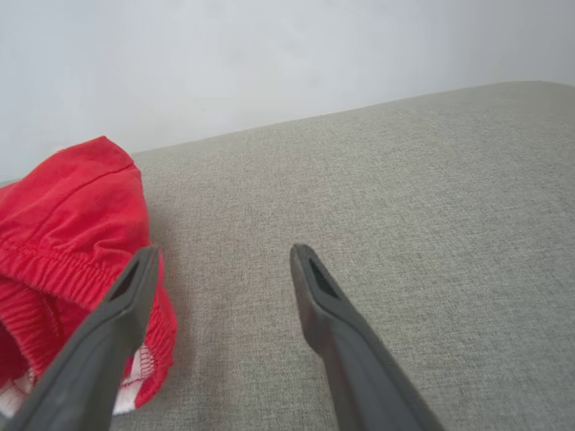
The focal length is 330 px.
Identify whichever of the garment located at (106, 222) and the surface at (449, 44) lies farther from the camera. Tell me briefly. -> The surface at (449, 44), I'd say.
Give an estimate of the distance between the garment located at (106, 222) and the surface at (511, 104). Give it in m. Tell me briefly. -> Roughly 0.380m.
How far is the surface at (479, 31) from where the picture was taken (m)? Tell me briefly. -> Depth: 0.520m.
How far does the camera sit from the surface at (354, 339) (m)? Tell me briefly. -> Around 0.076m.
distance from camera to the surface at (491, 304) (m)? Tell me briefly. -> It's roughly 0.165m from the lens.
